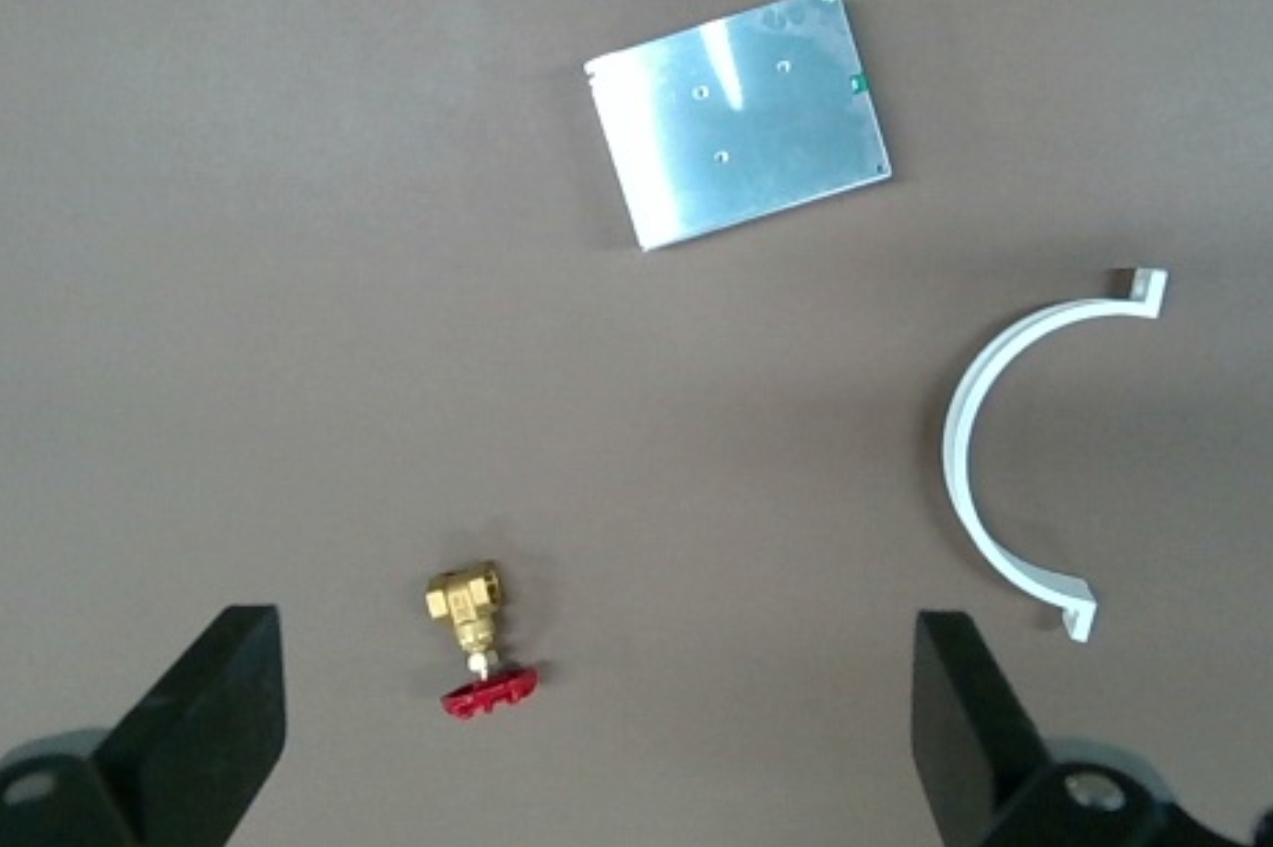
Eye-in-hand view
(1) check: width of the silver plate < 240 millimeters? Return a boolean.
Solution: true
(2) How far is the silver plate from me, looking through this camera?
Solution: about 529 millimeters
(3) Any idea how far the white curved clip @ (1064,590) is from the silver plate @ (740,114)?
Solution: about 300 millimeters
